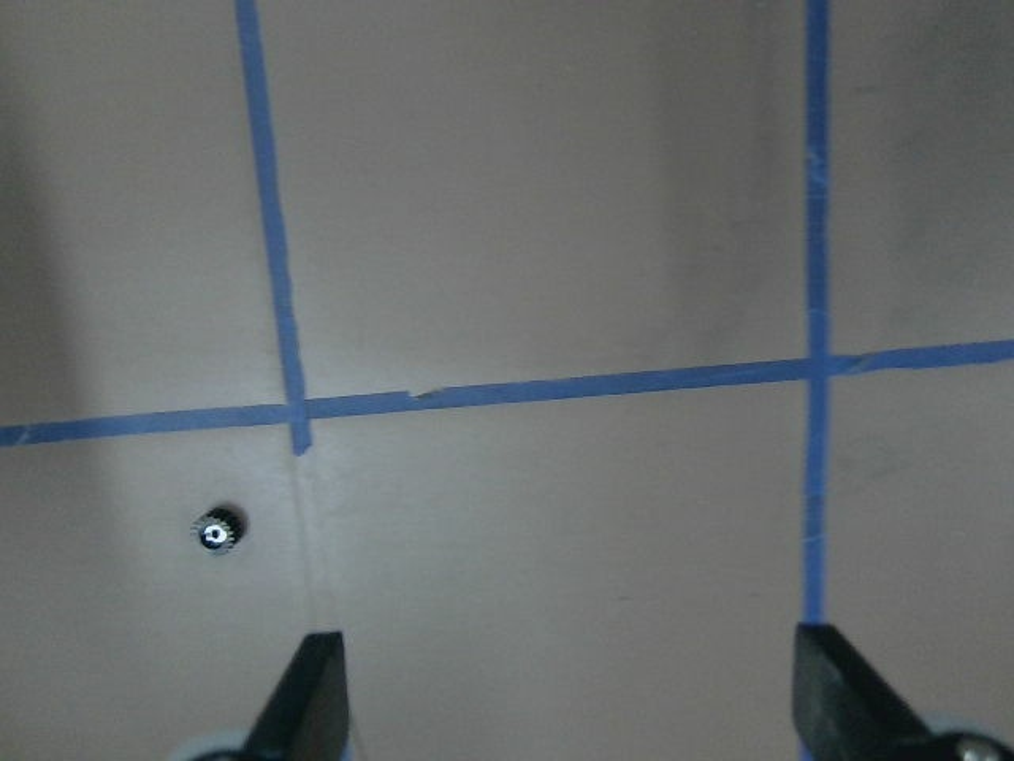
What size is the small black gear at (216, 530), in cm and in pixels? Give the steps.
Actual span ≈ 2.3 cm
Opposite edges: (202, 545), (235, 512)
Span in pixels = sqrt((235 - 202)^2 + (545 - 512)^2) = 47 px
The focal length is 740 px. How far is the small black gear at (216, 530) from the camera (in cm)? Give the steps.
Depth = focal length * actual span / span in pixels = 740 * 2.3 / 47 = 36.2 cm
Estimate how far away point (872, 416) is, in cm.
34.7
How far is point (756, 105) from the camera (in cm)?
32.1
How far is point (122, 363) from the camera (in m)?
0.355
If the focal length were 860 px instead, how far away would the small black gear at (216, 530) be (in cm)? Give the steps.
Depth = focal length * actual span / span in pixels = 860 * 2.3 / 47 = 42.1 cm
